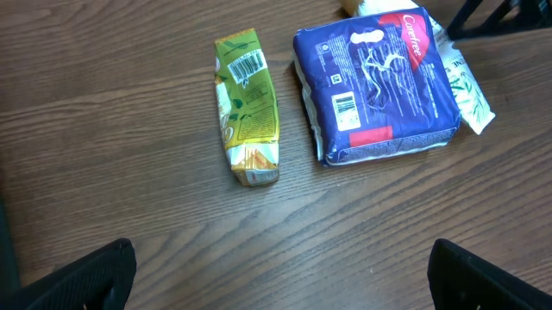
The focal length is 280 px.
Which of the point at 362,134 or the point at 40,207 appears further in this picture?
the point at 40,207

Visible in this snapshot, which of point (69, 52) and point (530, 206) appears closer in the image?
point (530, 206)

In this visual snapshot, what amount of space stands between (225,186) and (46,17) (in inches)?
11.35

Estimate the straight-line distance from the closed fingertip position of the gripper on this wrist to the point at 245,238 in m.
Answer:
0.17

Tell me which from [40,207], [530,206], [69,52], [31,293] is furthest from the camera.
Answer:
[69,52]

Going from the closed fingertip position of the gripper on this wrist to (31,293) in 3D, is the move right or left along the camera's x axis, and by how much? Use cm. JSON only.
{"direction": "left", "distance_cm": 5.2}

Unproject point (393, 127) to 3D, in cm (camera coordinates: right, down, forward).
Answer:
(9.9, -2.3, 23.6)

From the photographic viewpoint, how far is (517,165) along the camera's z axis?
0.29 metres

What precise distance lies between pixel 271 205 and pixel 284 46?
0.596 feet

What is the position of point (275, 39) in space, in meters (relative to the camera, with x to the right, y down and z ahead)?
(-0.002, -0.135, 0.323)

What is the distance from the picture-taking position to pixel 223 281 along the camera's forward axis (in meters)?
0.25

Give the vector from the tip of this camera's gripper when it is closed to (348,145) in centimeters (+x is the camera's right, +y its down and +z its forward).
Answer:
(6.2, -4.3, 14.2)

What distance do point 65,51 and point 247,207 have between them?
0.27 meters

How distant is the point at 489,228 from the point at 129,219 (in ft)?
1.13

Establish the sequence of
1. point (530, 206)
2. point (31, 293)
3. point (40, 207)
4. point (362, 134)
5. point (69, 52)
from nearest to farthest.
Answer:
point (31, 293) < point (362, 134) < point (40, 207) < point (530, 206) < point (69, 52)

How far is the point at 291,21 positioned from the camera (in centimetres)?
33.2

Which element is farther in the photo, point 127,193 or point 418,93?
point 127,193

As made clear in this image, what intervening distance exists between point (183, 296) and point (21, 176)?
0.631 ft

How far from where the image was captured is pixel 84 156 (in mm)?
273

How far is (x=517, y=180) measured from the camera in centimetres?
28.8

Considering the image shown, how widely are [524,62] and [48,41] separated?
55.1 cm

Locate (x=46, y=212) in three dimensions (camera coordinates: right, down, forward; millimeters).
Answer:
(-213, 53, 256)

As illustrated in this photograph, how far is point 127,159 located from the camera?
274 millimetres

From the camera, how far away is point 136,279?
9.0 centimetres

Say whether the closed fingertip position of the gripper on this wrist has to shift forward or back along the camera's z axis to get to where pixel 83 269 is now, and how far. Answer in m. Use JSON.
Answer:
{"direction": "back", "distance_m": 0.026}

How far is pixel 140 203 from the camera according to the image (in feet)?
0.86

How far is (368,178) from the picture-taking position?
0.28 m
